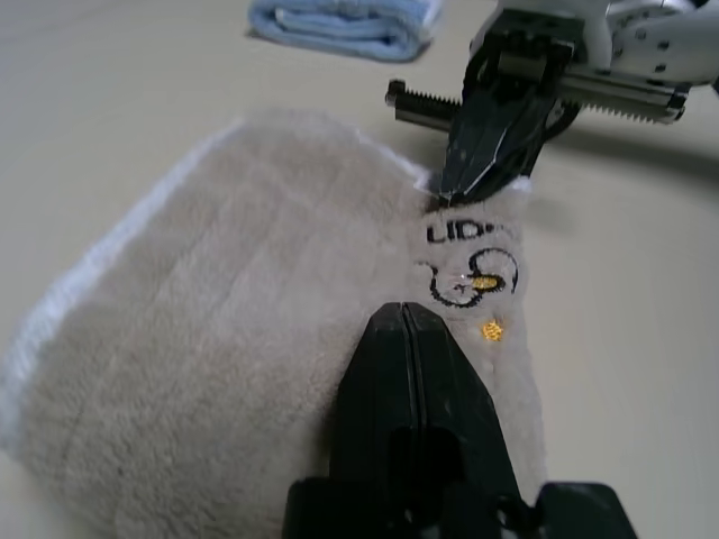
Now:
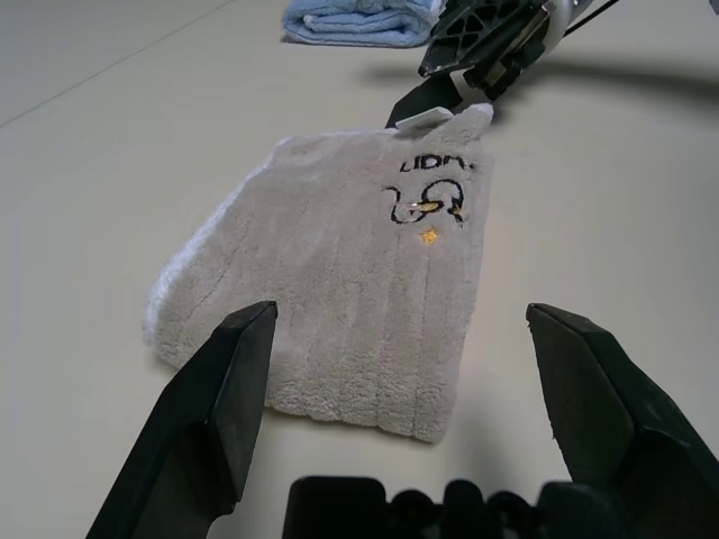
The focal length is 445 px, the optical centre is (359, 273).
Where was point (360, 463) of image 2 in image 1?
out of view
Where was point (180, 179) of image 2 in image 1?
[98, 190]
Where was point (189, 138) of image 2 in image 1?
[117, 136]
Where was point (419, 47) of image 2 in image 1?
[405, 64]
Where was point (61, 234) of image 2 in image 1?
out of view
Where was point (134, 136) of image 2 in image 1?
[41, 123]
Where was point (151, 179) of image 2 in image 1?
[55, 185]
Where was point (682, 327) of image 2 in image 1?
out of view
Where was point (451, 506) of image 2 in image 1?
on the gripper
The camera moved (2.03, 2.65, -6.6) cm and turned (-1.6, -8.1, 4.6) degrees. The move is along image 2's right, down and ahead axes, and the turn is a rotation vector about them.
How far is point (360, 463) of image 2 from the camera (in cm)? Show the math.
Same point in image 1: out of view, so can't triangulate
Depth ≈ 16.2 cm
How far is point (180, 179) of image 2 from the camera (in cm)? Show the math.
Same point in image 1: (98, 190)
Lens distortion: small
Corrected for the turn = (98, 190) rotated by (1.6, 8.1, -4.6) degrees = (170, 201)
Shift in y = 201 - 179 = 22 px
Pixels from centre = 201 - 273 = -72 px
Depth = (focal length × move down - pixels from centre × move ahead) / shift = (445 × 2.65 - (-72) × (-6.6)) / 22 = (1179.25 - 475.2) / 22 = 704.05 / 22 = 32.0 cm
